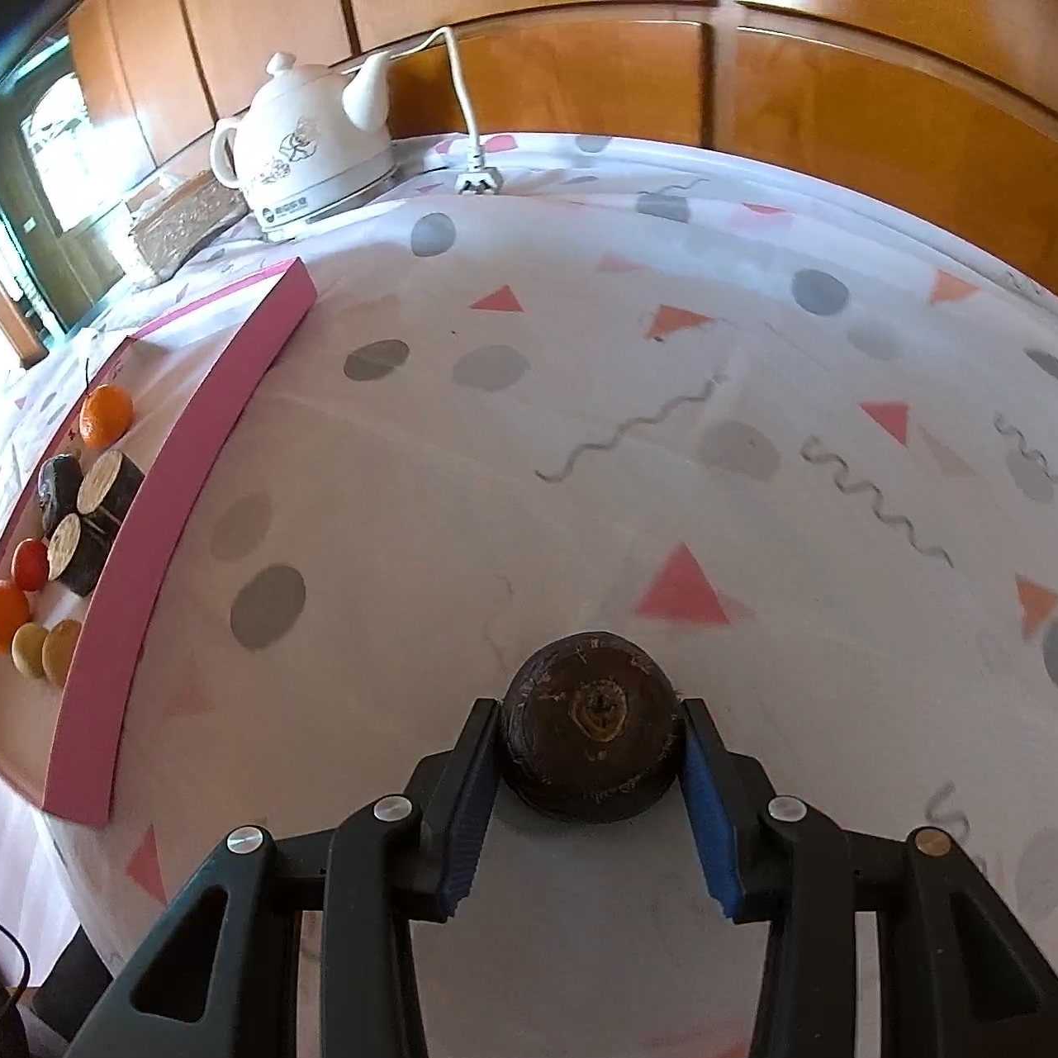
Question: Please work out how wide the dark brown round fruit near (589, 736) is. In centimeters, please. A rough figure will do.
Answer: 4 centimeters

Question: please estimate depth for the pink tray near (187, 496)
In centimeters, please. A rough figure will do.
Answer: 16 centimeters

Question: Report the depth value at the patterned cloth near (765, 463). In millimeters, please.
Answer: 165 millimeters

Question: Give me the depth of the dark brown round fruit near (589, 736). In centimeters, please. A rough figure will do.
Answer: 10 centimeters

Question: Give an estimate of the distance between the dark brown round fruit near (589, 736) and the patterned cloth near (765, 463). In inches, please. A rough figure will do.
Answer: 4 inches

